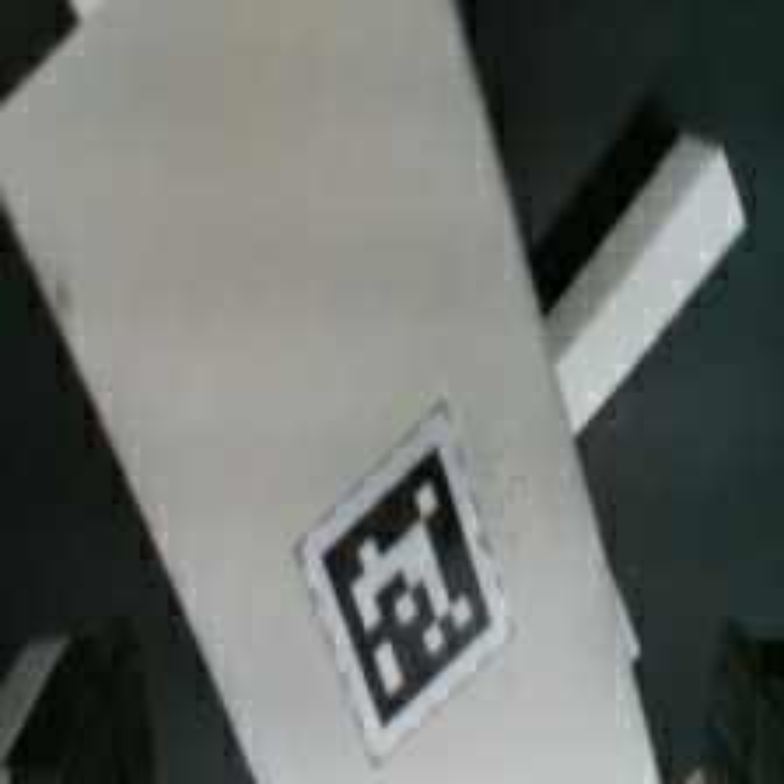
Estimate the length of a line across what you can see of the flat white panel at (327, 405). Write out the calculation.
Physical span: about 6.3 cm
Endpoints: (119, 464), (544, 345)
Apparent span = sqrt((544 - 119)^2 + (464 - 345)^2) = 441 px
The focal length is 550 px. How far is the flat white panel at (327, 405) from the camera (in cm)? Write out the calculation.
Depth = focal length * physical span / apparent span = 550 * 6.3 / 441 = 7.9 cm
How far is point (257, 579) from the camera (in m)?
0.086
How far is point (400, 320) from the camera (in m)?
0.080
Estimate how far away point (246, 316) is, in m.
0.079
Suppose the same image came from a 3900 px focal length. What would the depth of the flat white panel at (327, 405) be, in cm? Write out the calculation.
Depth = focal length * physical span / apparent span = 3900 * 6.3 / 441 = 55.7 cm
